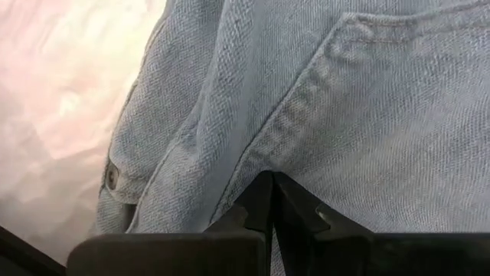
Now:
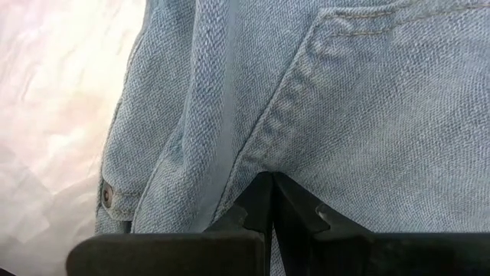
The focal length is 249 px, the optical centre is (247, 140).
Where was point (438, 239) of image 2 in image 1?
on the gripper
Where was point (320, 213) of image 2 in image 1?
on the gripper
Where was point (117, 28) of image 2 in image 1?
out of view
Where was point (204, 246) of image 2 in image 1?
on the gripper
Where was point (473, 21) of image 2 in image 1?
out of view
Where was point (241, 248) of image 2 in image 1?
on the gripper
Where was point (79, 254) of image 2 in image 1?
on the gripper
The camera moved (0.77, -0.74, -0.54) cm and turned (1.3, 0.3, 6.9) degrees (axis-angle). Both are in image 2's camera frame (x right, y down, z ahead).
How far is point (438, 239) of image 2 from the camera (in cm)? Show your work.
In image 1: it moves with the camera, so can't triangulate
Depth ≈ 3.5 cm
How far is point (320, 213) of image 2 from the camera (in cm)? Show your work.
In image 1: it moves with the camera, so can't triangulate
Depth ≈ 6.7 cm
